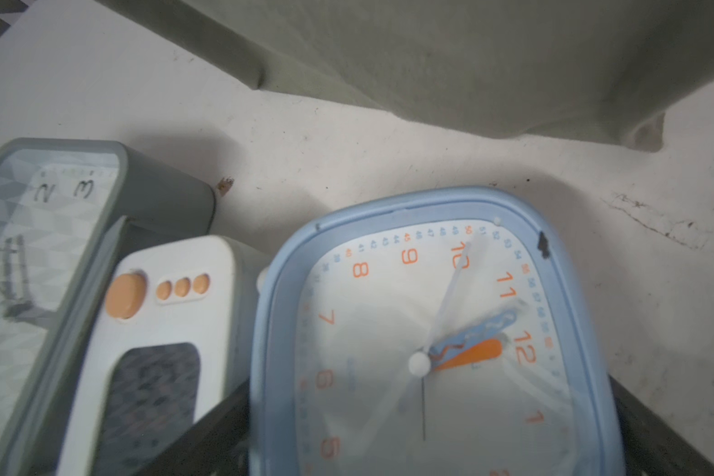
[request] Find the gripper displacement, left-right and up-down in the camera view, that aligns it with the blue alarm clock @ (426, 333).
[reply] Right: 0.7 cm, up: 1.8 cm
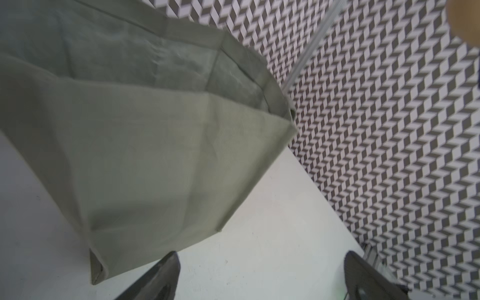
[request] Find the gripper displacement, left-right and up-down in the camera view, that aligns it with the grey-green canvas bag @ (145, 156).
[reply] Left: 7.7 cm, up: 3.0 cm
